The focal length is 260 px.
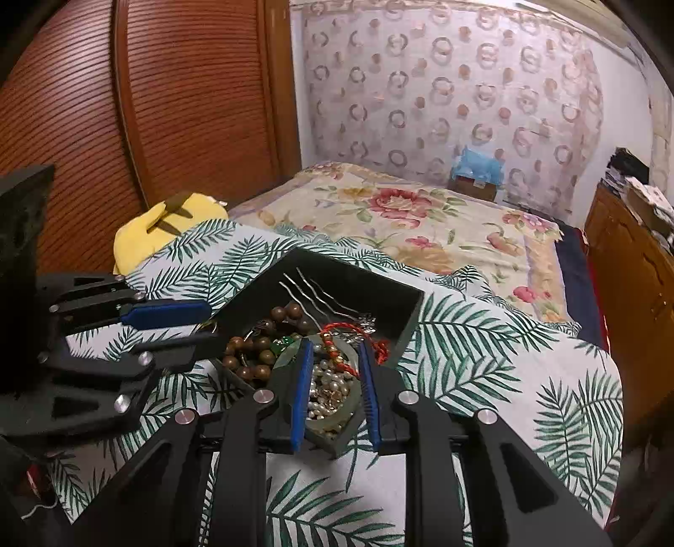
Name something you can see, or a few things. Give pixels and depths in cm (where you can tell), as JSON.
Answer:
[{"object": "floral bed", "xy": [413, 219], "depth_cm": 95.7}, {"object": "black open box", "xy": [405, 312]}, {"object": "palm-leaf cloth", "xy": [485, 362], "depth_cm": 19.8}, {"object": "pearls", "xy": [329, 391], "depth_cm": 18.1}, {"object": "yellow plush", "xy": [164, 223], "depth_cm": 59.1}]

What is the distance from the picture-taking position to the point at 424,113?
1.503 m

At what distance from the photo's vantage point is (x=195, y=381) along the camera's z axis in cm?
20.0

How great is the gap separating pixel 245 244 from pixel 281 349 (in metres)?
0.210

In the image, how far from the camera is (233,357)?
0.170 meters

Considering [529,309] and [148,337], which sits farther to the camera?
[529,309]

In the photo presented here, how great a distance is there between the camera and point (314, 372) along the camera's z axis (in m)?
0.195

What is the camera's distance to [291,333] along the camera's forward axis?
215 millimetres

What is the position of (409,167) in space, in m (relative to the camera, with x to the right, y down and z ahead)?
(0.574, -0.912, 1.831)

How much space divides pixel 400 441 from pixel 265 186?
1.348m

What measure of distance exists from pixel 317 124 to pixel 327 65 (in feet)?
1.829

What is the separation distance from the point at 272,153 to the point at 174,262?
3.489ft

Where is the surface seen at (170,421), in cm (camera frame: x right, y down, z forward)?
(-5.1, 4.2, 5.9)

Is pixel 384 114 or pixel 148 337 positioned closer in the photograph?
pixel 148 337

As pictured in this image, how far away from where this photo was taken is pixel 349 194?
1122 mm

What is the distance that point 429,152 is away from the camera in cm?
168.3

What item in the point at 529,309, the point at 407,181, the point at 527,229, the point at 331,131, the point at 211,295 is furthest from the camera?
the point at 331,131

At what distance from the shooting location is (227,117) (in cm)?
86.0
